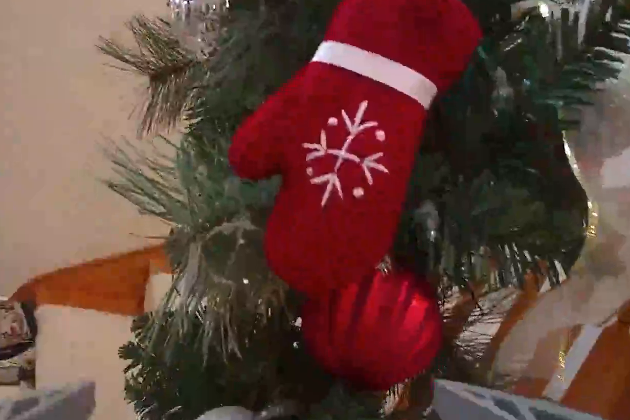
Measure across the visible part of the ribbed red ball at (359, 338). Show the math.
Physical span ≈ 7.0 cm
Opposite edges: (314, 357), (439, 306)
Span in the image = √((439 - 314)² + (357 - 306)²) = 135 px
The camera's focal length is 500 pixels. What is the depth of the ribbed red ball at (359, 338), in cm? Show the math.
Distance from the camera = focal length × physical span / span in the image = 500 × 7.0 / 135 = 25.9 cm
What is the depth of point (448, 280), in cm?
25.0
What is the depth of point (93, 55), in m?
1.45
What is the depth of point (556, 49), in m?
0.22
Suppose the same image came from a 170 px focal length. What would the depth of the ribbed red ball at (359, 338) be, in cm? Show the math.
Distance from the camera = focal length × physical span / span in the image = 170 × 7.0 / 135 = 8.8 cm
